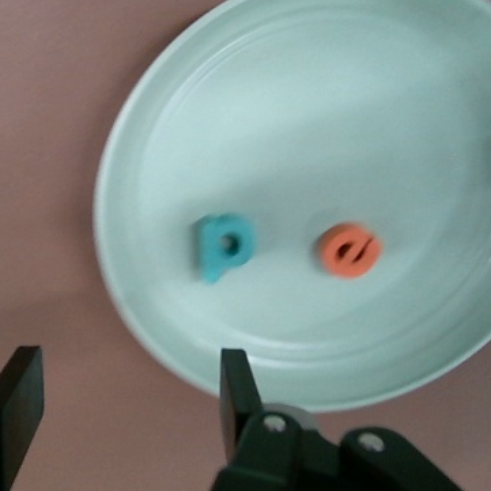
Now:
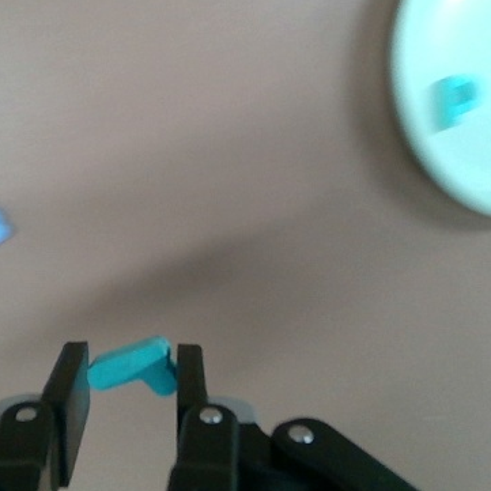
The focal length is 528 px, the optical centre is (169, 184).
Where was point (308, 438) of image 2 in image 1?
on the gripper
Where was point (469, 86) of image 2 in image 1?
[244, 234]
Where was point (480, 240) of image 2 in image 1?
hidden
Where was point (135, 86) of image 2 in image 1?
out of view
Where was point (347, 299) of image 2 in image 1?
[70, 441]
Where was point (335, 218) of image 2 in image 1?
[52, 360]
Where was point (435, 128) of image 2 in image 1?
[188, 280]
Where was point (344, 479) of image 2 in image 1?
on the gripper
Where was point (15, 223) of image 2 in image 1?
out of view
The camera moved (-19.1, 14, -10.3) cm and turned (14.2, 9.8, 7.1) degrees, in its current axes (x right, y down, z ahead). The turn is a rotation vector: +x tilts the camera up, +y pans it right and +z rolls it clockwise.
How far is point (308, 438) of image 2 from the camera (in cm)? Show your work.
Match in image 1: it moves with the camera, so can't triangulate
Depth by eye ≈ 10.6 cm
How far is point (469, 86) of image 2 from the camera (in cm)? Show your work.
Match in image 1: (244, 234)
Lens distortion: small
Corrected for the turn = (244, 234) rotated by (-14.2, -9.8, -7.1) degrees = (169, 366)
Shift in x = 169 - 469 = -300 px
Pixels from centre = 169 - 169 = 0 px
Depth = (focal length · move right - pixels from centre · move ahead) / shift = (528 · (-19.1) - 0 · (-10.3)) / (-300) = (-10084.8 - 0) / (-300) = -10084.8 / (-300) = 33.6 cm
